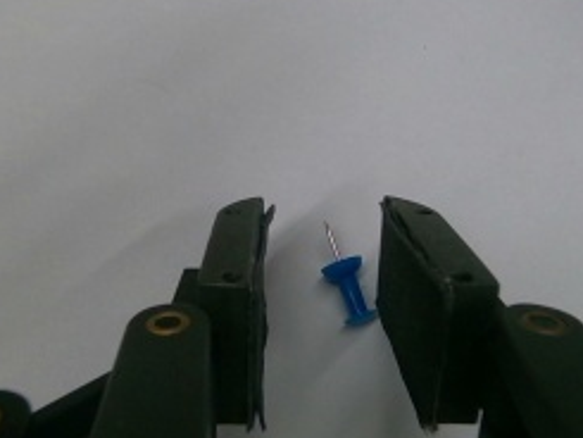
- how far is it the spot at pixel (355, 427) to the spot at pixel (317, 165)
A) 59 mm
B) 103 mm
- A
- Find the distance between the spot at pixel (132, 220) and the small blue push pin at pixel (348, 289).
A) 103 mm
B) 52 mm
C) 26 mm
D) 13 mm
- B
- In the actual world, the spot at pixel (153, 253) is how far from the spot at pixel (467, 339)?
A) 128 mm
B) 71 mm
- B
